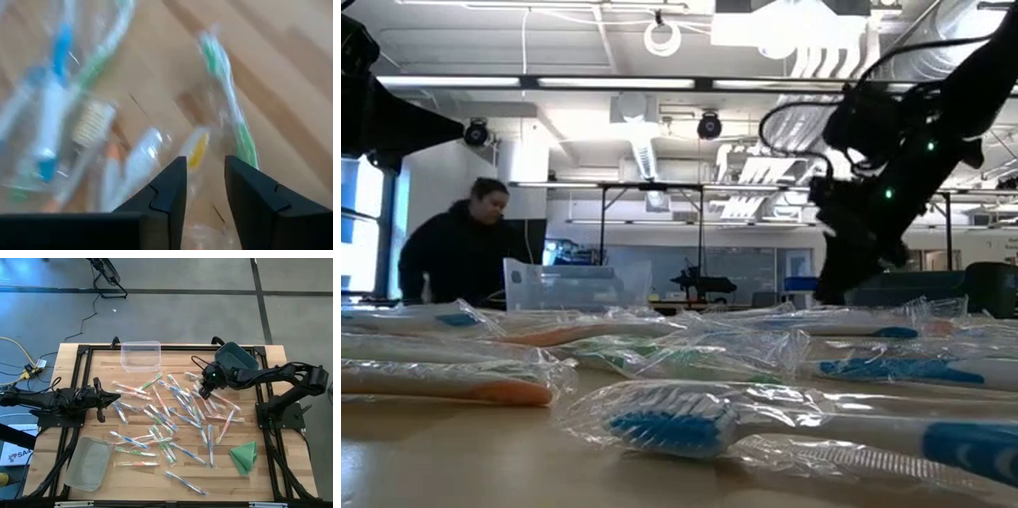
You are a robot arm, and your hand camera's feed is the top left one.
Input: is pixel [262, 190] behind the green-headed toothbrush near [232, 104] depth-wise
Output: no
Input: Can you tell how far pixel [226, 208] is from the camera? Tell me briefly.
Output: I'd say 134 millimetres.
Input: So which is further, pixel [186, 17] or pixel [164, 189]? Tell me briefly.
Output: Farther: pixel [186, 17]
